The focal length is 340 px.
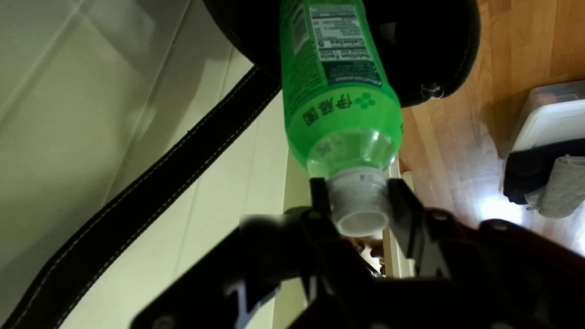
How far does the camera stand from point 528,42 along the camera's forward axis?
1.045 m

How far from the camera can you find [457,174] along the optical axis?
1626 millimetres

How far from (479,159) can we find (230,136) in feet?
4.955

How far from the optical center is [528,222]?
193.5 centimetres

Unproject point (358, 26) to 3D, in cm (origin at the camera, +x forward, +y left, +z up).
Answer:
(20.2, -3.9, 8.1)

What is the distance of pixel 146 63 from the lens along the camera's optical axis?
330 millimetres

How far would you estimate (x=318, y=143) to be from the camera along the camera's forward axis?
0.168 metres

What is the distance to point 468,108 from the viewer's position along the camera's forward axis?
1277 mm

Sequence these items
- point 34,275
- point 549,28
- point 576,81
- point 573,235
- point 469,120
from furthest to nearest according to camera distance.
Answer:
1. point 573,235
2. point 469,120
3. point 576,81
4. point 549,28
5. point 34,275

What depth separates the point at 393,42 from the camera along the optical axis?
0.331m

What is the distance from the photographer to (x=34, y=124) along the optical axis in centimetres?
23.0

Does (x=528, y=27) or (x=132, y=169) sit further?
(x=528, y=27)

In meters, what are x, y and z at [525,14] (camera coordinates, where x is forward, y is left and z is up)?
(0.973, -0.660, 0.425)

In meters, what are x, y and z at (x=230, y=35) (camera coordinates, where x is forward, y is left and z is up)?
(0.241, 0.044, 0.091)

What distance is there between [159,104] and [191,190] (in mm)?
93

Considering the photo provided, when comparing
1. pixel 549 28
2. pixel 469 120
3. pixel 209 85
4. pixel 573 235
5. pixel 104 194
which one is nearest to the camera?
pixel 104 194

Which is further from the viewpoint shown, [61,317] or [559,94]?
[559,94]

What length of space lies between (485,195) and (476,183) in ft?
0.447

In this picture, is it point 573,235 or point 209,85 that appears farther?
point 573,235

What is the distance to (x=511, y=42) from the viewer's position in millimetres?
1049

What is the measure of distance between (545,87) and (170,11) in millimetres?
1258

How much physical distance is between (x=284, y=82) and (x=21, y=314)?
19.0cm

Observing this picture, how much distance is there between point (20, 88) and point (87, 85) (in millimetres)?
49
